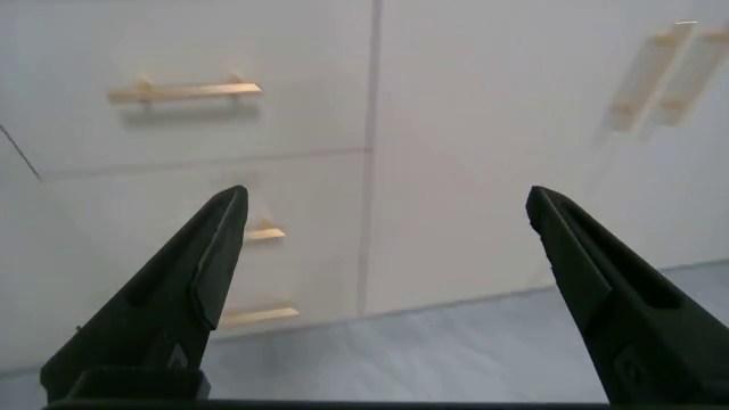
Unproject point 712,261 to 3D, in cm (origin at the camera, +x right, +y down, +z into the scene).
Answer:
(98.4, 16.2, 104.7)

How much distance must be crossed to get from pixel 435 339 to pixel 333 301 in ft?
1.056

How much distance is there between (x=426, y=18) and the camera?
1.332 feet

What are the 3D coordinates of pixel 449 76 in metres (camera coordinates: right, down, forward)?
(0.105, -0.158, 0.460)

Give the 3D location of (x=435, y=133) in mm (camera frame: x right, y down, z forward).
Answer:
(99, -98, 516)

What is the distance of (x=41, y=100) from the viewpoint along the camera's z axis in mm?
378

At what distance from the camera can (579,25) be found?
44.6 cm

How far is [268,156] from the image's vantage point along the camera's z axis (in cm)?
48.2

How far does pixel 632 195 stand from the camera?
0.727 metres

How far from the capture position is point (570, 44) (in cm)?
46.2

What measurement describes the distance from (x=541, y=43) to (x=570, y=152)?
8.51 inches

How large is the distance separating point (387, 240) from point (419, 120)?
0.237m

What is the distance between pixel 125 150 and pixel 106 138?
2.3 centimetres

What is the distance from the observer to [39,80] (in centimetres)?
36.4

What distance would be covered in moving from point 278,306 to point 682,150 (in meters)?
0.789

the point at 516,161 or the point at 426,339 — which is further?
the point at 426,339

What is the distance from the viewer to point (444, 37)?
0.424 meters

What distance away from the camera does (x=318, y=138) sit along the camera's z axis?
481mm

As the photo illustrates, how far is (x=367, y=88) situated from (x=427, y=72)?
7.6 cm

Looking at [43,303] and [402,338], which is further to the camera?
[402,338]

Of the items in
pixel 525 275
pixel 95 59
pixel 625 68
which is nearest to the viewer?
pixel 95 59

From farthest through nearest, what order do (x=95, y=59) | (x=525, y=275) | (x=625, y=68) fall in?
(x=525, y=275) > (x=625, y=68) > (x=95, y=59)

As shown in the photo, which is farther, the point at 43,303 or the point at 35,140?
the point at 43,303
